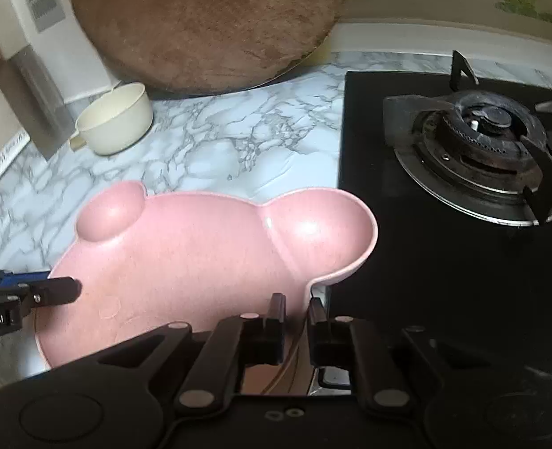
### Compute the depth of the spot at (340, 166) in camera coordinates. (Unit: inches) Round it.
12 inches

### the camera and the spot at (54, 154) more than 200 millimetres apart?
yes

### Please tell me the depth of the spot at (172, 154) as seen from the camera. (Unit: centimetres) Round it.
37 centimetres

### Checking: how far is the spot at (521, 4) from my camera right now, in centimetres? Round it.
32 centimetres

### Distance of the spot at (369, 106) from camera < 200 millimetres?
no

